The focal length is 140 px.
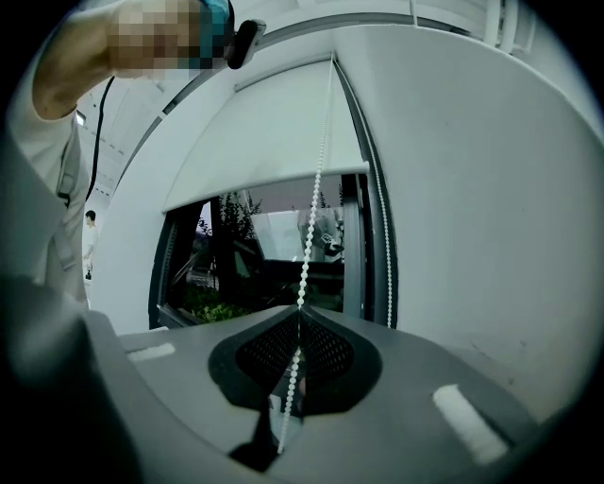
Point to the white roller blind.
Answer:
[271,141]

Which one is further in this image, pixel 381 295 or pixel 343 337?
pixel 381 295

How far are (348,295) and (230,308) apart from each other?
850mm

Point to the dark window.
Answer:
[254,255]

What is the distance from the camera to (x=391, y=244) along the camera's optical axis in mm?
197

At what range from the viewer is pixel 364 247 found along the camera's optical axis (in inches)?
9.90

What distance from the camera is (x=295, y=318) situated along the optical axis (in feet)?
0.32

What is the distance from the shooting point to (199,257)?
604mm

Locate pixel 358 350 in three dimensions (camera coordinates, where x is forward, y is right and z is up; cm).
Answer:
(5.3, 2.6, -5.1)

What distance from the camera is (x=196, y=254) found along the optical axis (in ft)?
1.94

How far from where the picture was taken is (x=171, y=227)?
46.0cm

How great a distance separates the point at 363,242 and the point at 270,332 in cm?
22.9

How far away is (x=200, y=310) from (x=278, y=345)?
0.87 m

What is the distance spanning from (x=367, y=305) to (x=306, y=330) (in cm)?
17.6

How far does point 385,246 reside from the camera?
0.20 m

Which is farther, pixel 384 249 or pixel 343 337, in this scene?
pixel 384 249

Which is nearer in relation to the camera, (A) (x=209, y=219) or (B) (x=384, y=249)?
(B) (x=384, y=249)

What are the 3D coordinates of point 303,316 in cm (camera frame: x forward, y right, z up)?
(9.8, 0.1, -5.7)

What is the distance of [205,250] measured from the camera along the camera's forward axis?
2.104 feet
